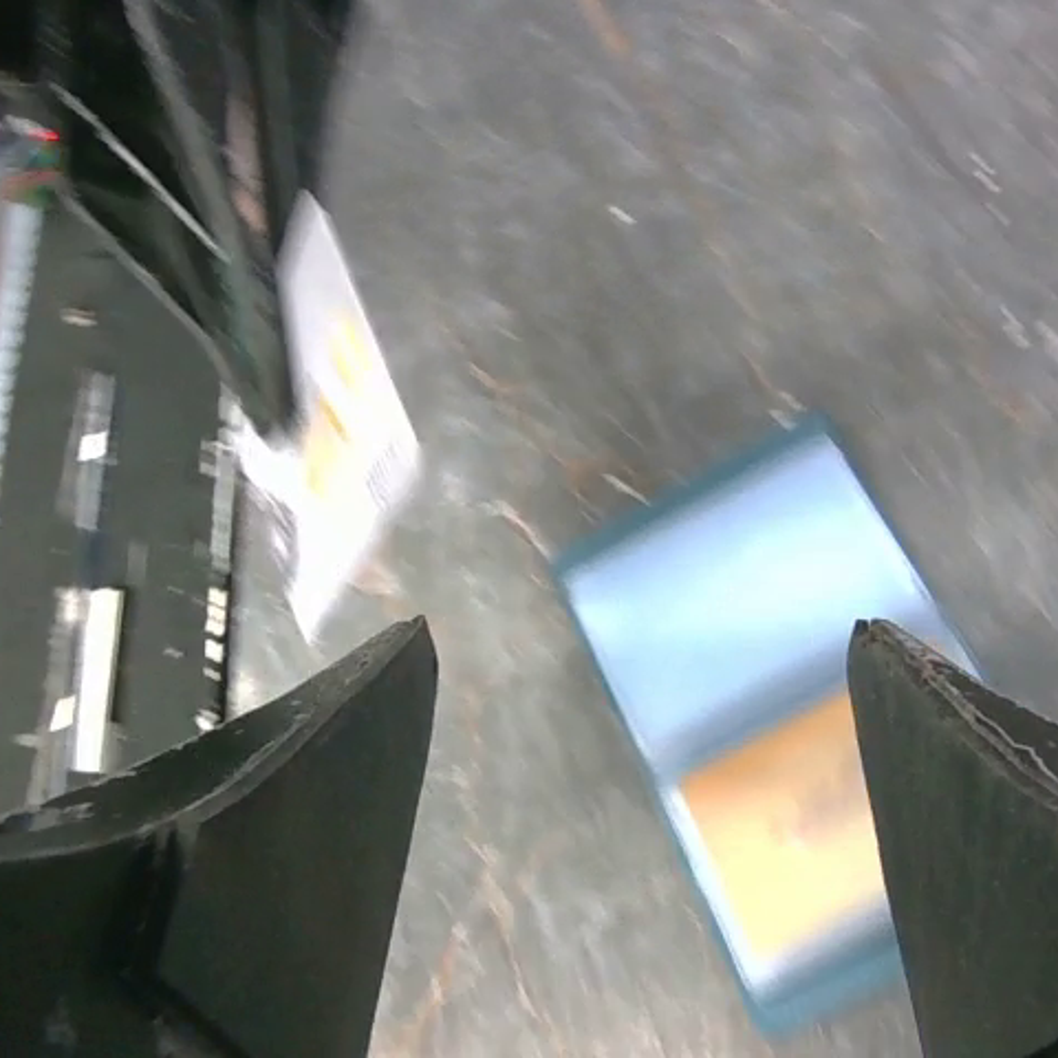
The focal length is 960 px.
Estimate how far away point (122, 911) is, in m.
0.061
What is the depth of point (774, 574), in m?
0.287
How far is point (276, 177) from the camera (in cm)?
17.9
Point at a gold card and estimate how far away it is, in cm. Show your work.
Pixel: (774, 799)
Endpoints: (760, 734), (830, 927)
Size in the image = √((830 - 760)² + (927 - 734)²) = 205 px
Physical size ≈ 5.4 cm
Depth = focal length · physical size / size in the image = 960 · 5.4 / 205 = 25.3 cm
